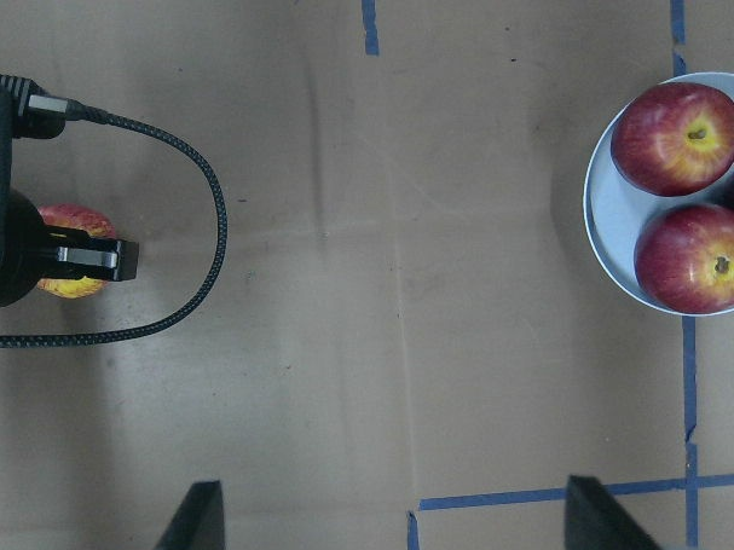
**Question:** How far must you still advance to be level with the plate at (617, 208)?
**Answer:** roughly 0.292 metres

**Question:** The plate at (617, 208) is the target. How far do I shift sideways and vertically to align?
**Answer:** right: 0.195 metres, then up: 0.094 metres

